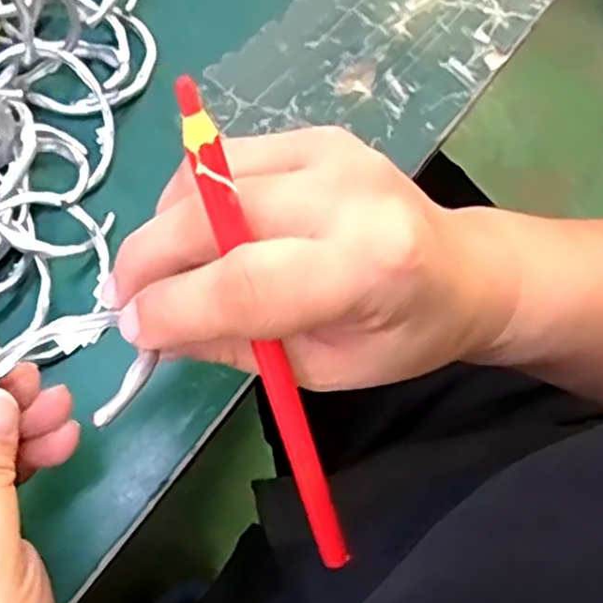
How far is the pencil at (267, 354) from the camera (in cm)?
21.1
